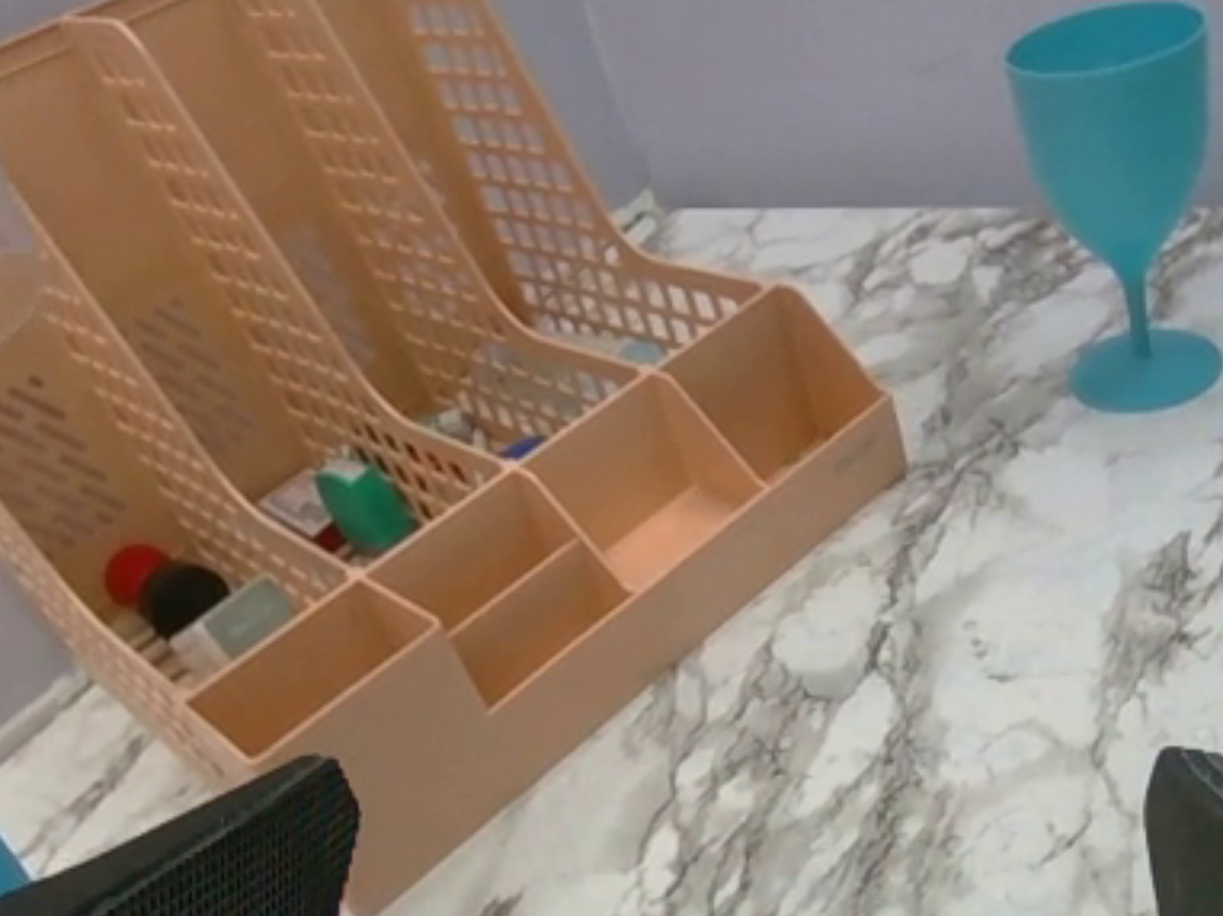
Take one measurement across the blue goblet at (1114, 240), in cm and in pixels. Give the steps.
True size ~ 18.4 cm
Edge pixels: (1104, 6), (1123, 412)
Size in pixels = sqrt((1123 - 1104)**2 + (412 - 6)**2) = 406 px
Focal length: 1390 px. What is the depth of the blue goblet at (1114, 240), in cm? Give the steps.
Depth = focal length * true size / size in pixels = 1390 * 18.4 / 406 = 63.0 cm
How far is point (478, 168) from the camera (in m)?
0.783
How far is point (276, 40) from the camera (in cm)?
69.1
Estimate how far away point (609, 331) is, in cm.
78.5
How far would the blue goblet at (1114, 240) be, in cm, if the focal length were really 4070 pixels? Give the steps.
Depth = focal length * true size / size in pixels = 4070 * 18.4 / 406 = 184.5 cm
